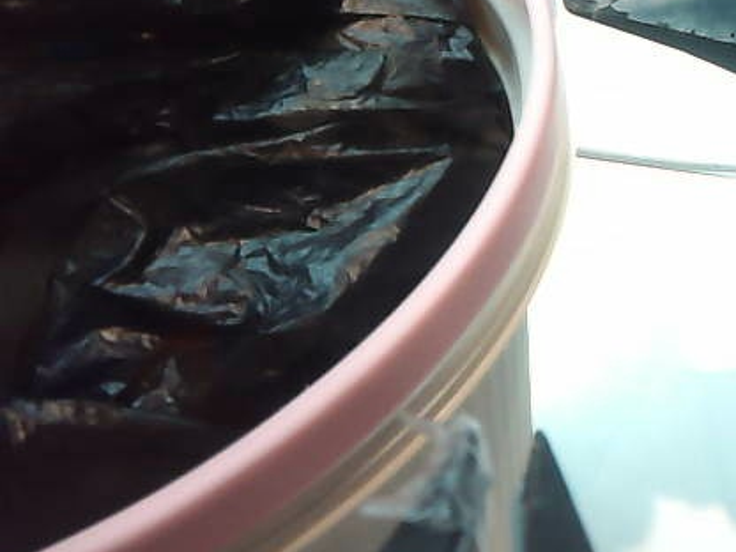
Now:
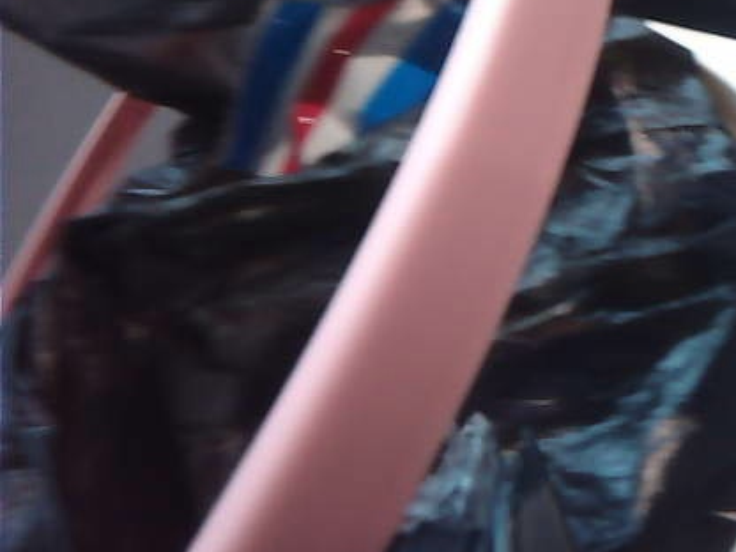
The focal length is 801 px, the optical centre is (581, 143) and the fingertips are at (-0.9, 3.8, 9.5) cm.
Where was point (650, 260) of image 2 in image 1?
[386, 113]
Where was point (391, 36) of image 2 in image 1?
out of view
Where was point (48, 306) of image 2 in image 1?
out of view
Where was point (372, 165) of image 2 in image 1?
out of view
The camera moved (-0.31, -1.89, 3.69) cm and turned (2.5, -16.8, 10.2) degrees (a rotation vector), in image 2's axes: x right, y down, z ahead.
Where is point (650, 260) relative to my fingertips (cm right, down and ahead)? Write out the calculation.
In image 1: (386, 113)
Lens distortion: small
Corrected for the turn = (386, 113) rotated by (-2.5, 16.8, -10.2) degrees = (624, 162)
Parallax in y = 162 - 260 = -98 px
Pixels from centre = 162 - 143 = 19 px
Depth = (focal length · move down - pixels from centre · move ahead) / parallax = (801 · (-1.89) - 19 · 3.69) / (-98) = (-1513.89 - 70.11) / (-98) = -1584 / (-98) = 16.2 cm
Right of the camera = (x - centre x) · depth / focal length = (650 - 581) · 16.2 / 801 = 1.4 cm
Down from the camera = (y - centre y) · depth / focal length = (260 - 143) · 16.2 / 801 = 2.4 cm
From the fingertips = (right, down, depth) - fingertips = (1.4, 2.4, 16.2) - (-0.9, 3.8, 9.5) = (2.3, -1.4, 6.7) cm
Between the fingers? no
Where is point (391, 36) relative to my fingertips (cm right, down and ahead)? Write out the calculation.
In image 1: out of view, so can't triangulate
Depth ≈ 20.1 cm
Right of the camera = (x - centre x) · depth / focal length = (391 - 581) · 20.1 / 801 = -4.8 cm
Down from the camera = (y - centre y) · depth / focal length = (36 - 143) · 20.1 / 801 = -2.7 cm
From the fingertips = (right, down, depth) - fingertips = (-4.8, -2.7, 20.1) - (-0.9, 3.8, 9.5) = (-3.9, -6.5, 10.6) cm
Between the fingers? no
